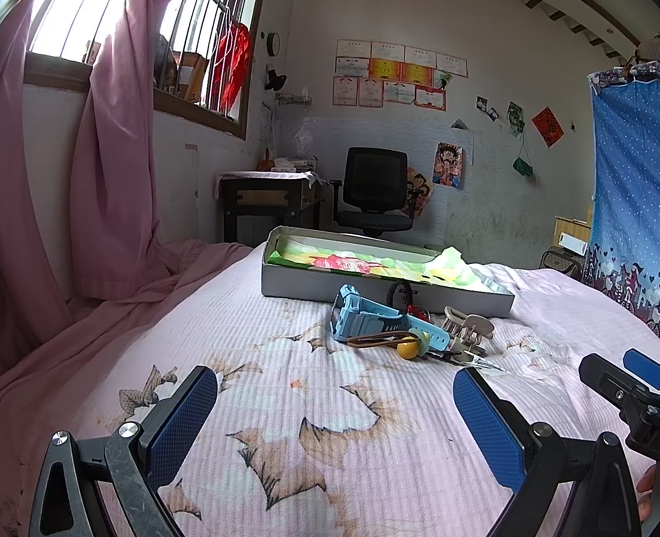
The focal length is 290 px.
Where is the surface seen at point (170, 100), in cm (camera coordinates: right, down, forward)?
(-52.5, -56.3, 71.9)

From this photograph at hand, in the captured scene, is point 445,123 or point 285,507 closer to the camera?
point 285,507

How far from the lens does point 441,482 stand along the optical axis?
0.11 metres

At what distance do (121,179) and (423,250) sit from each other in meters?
0.67

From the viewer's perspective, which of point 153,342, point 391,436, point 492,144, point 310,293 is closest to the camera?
point 391,436

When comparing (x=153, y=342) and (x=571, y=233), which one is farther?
(x=571, y=233)

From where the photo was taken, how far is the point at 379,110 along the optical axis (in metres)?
2.08

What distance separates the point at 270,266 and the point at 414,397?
0.19m

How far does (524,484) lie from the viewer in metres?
0.04

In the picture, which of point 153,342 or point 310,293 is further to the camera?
point 310,293

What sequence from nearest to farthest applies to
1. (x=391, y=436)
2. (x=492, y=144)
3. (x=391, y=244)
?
(x=391, y=436), (x=391, y=244), (x=492, y=144)

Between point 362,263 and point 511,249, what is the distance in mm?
2457

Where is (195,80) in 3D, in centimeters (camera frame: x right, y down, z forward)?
(-50.9, -72.5, 82.5)

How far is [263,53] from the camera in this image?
1460 mm

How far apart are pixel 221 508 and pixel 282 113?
2465 millimetres

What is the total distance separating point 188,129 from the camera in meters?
0.87

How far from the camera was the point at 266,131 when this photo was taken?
181.3 centimetres

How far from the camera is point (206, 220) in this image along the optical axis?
1.11 meters

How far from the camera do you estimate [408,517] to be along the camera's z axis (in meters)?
0.09

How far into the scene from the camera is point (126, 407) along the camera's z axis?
156 mm

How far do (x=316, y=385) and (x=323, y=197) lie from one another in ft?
6.73

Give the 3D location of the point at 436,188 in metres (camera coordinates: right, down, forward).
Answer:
(0.887, -0.684, 2.222)

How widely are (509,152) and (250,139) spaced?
84.96 inches
